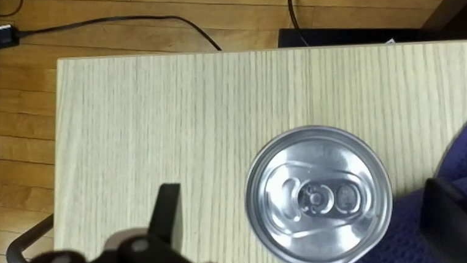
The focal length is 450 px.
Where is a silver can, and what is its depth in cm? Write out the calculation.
Location: (319, 186)
Opposite edges: (266, 145), (370, 249)
Span in the image = sqrt((370 - 266)^2 + (249 - 145)^2) = 147 px
Physical span: about 5.8 cm
Distance from the camera = focal length * physical span / span in the image = 450 * 5.8 / 147 = 17.8 cm
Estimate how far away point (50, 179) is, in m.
1.08
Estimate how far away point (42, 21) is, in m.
1.08
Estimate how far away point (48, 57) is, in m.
1.08
